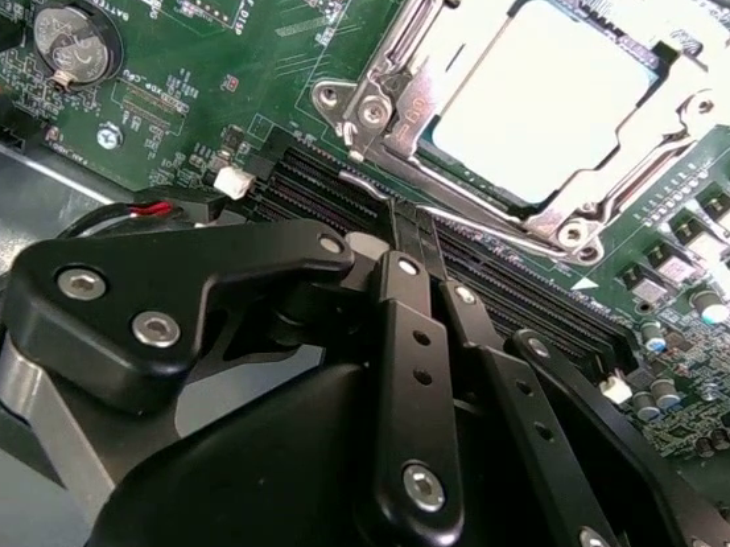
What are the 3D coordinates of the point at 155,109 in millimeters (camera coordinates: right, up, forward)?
(-62, 49, 152)

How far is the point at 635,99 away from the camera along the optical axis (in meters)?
0.130

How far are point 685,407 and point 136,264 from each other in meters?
0.212

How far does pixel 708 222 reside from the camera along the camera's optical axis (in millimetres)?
154

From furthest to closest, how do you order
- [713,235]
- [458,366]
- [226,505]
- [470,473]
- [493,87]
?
1. [713,235]
2. [493,87]
3. [458,366]
4. [470,473]
5. [226,505]

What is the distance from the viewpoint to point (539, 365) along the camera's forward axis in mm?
112

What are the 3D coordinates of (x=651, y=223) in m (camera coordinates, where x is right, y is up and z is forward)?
(0.087, 0.015, 0.158)

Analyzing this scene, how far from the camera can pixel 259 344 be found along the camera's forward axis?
110mm

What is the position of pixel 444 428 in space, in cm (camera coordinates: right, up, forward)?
(1.2, -2.3, 7.6)

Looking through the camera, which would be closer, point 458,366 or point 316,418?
point 316,418

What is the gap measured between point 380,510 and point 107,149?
146mm

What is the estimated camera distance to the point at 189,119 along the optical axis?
15.3 centimetres

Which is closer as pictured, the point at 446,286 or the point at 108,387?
the point at 108,387

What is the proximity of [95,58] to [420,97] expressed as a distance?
3.47 inches

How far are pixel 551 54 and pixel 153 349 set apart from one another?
4.36 inches

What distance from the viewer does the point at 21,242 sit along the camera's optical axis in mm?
141

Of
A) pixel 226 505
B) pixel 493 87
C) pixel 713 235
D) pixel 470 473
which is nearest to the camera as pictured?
pixel 226 505

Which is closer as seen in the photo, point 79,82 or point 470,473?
point 470,473

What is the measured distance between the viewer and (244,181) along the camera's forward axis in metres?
0.143

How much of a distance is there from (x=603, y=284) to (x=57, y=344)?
6.29 inches

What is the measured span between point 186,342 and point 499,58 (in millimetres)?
100

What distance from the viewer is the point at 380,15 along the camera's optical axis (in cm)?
13.0

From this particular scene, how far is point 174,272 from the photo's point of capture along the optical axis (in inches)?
3.31
